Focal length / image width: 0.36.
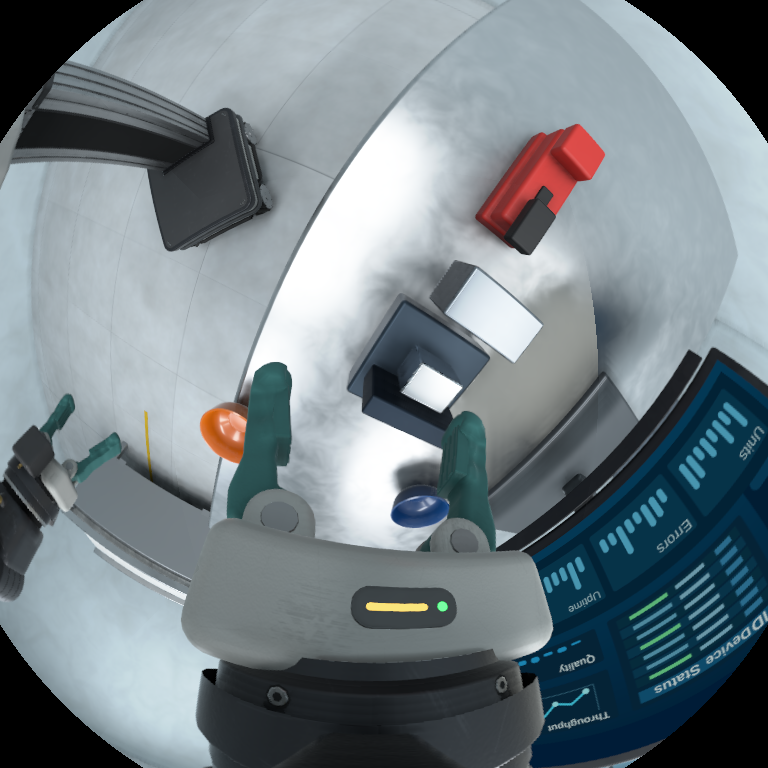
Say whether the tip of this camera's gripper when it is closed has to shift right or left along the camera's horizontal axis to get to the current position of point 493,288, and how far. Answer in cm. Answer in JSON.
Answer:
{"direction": "right", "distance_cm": 9.5}

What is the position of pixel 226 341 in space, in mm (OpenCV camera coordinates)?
(-747, -201, 1137)

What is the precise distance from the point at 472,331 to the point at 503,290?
4.5 cm

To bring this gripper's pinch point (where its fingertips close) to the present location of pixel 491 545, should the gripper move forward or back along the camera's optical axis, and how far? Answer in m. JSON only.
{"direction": "back", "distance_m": 0.054}

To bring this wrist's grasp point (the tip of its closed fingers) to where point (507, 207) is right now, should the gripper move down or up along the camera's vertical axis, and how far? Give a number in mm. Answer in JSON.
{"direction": "up", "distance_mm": 184}

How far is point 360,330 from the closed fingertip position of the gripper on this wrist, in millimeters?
233

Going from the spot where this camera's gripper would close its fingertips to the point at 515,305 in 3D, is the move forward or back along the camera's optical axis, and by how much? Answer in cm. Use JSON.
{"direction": "forward", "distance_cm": 8.8}

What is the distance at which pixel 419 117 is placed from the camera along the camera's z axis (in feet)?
0.68

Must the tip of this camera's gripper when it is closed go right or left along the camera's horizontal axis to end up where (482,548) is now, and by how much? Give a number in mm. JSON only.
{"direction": "right", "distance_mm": 33}

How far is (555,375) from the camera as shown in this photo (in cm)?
38.2

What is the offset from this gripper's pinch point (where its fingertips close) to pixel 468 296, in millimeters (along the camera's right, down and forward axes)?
(74, -81, 84)

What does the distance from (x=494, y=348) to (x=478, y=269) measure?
2.87 inches

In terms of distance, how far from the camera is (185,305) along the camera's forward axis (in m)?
1.03

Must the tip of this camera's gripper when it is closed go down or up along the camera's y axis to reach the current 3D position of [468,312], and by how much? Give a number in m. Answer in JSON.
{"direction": "up", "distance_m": 0.069}

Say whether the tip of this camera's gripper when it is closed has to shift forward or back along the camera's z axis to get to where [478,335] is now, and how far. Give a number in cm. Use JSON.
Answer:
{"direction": "forward", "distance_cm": 10.2}

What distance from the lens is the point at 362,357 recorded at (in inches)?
12.84

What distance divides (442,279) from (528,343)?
0.10 meters

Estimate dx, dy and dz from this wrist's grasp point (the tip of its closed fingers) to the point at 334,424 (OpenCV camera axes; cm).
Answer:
(-7.1, 5.2, 29.1)

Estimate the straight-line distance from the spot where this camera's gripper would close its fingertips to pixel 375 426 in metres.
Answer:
0.30

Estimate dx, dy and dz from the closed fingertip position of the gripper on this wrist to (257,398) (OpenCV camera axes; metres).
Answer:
(-0.040, -0.005, -0.031)
